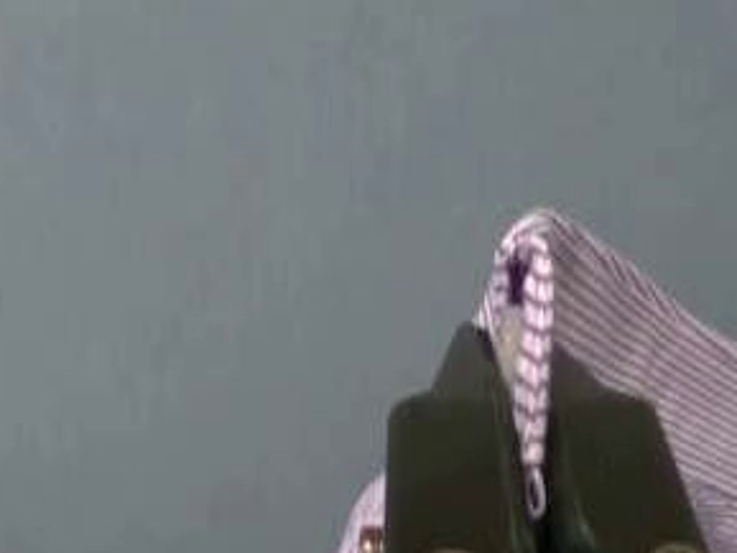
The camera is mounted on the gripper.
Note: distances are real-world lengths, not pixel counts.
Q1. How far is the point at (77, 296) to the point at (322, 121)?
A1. 178 millimetres

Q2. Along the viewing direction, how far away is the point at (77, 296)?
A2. 537 millimetres

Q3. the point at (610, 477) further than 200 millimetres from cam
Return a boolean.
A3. false

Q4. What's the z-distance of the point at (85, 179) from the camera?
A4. 517 millimetres

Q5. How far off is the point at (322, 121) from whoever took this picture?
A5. 506 millimetres

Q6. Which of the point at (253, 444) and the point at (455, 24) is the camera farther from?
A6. the point at (253, 444)

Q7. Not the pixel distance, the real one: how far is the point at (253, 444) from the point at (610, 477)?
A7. 476 millimetres

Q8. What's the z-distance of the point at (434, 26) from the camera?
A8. 489 millimetres

